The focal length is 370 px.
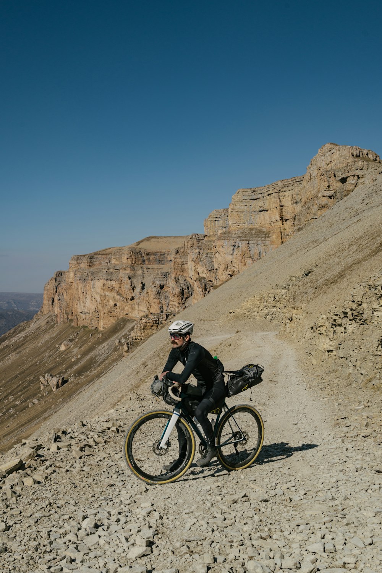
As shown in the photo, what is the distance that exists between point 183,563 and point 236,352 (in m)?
16.9

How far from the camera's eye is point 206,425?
5.28 metres

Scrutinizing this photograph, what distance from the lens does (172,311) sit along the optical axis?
79.1 metres

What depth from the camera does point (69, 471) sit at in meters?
5.74

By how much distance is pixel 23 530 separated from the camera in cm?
420

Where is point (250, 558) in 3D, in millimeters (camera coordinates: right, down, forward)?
(573, 2603, 3553)

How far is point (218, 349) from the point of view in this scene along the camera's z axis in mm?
23547

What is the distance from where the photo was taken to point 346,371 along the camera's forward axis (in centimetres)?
1069

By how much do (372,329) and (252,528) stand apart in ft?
29.1

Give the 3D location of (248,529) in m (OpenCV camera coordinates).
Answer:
(0.62, 2.60, 3.97)

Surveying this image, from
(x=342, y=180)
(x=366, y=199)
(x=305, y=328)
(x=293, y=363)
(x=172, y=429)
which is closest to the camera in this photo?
(x=172, y=429)

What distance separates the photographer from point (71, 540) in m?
3.94

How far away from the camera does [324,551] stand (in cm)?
348

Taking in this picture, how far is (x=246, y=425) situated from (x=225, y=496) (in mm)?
1297

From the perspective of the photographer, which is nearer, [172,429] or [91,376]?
[172,429]

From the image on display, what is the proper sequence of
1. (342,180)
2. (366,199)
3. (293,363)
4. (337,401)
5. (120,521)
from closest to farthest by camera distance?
(120,521), (337,401), (293,363), (366,199), (342,180)

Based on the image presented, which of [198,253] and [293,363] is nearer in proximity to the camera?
[293,363]

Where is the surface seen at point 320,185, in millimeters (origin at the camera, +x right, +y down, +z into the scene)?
(20228, -15806, 58031)

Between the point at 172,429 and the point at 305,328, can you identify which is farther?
the point at 305,328

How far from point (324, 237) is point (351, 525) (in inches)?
1635

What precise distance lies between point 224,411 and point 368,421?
318 cm

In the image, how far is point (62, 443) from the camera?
6.74 metres

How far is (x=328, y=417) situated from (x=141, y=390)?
17005mm
